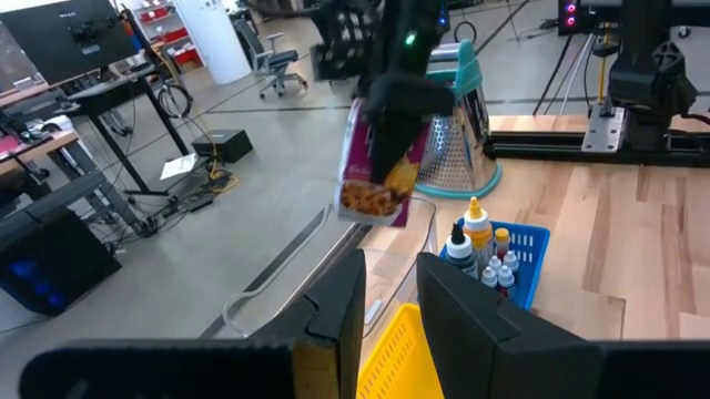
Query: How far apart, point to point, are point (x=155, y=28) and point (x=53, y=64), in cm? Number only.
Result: 334
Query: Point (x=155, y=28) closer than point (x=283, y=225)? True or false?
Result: false
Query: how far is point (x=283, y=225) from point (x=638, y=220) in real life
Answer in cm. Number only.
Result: 197
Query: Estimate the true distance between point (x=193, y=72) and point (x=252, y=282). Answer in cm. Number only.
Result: 510
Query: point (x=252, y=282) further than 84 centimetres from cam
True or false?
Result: true
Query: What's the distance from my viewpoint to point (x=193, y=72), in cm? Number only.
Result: 578
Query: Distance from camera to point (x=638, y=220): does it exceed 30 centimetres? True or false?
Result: true
